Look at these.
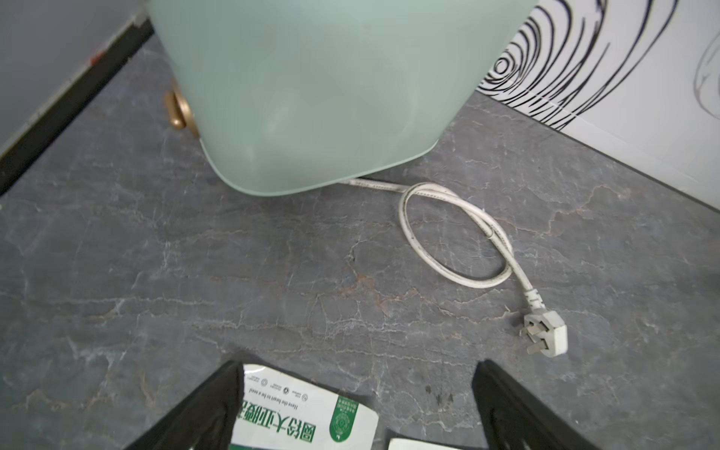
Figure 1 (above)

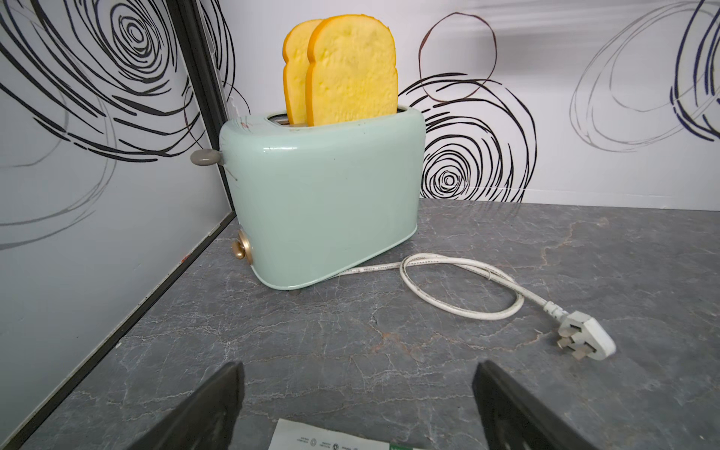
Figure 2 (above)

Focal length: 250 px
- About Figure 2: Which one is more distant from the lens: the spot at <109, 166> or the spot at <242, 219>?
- the spot at <109, 166>
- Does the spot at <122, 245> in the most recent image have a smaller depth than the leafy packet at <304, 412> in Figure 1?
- no
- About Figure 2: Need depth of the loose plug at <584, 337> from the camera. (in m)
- roughly 0.22 metres
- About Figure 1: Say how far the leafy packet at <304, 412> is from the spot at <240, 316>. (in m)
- roughly 0.08 metres
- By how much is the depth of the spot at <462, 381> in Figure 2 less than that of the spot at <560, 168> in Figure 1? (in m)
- 0.13 metres
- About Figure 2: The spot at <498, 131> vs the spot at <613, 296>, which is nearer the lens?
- the spot at <613, 296>
